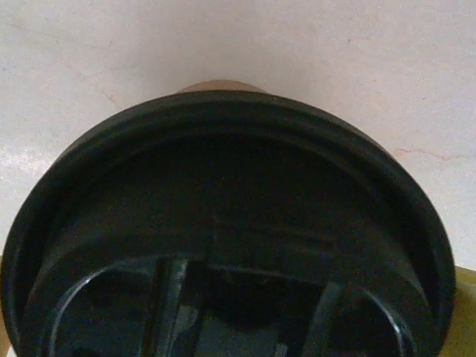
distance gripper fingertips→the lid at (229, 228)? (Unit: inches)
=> 1.8 in from the fingertips.
